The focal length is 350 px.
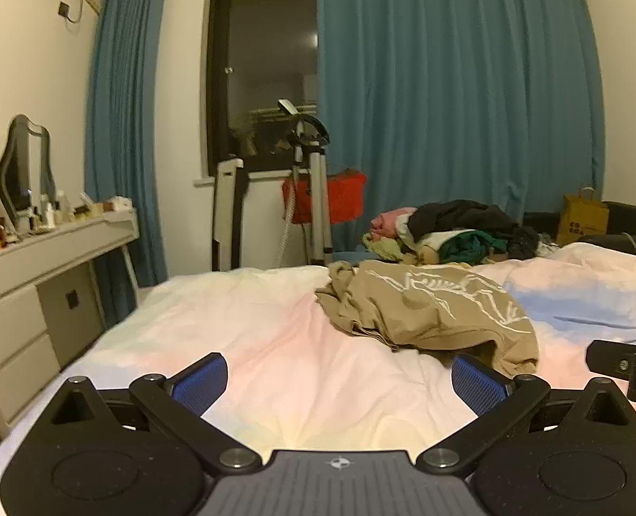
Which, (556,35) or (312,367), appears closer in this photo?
(312,367)

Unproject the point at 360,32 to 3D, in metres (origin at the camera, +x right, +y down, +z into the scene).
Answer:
(0.209, -1.236, 1.597)

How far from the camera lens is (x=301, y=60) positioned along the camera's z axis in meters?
1.953

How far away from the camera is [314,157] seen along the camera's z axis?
1.406 m

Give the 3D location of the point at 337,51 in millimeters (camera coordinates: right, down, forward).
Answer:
(84, -1127, 1651)

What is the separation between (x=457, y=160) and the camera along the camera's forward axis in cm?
169.6

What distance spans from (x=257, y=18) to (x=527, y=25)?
1711 millimetres

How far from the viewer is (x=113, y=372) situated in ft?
1.465

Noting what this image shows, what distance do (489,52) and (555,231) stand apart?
1.129 meters

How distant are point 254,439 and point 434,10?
213.6 cm

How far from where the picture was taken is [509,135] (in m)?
1.653

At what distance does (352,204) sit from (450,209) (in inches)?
17.76

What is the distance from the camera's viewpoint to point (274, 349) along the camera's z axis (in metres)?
0.536

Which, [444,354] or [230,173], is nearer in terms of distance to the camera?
[444,354]

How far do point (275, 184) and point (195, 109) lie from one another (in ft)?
2.464

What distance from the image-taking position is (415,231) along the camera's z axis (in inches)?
60.36

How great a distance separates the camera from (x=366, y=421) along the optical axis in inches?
13.22

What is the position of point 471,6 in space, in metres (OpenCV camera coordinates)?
(0.853, -1.492, 1.487)

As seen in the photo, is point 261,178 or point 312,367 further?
point 261,178

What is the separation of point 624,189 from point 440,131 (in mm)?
1247

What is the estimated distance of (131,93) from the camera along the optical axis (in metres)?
1.901
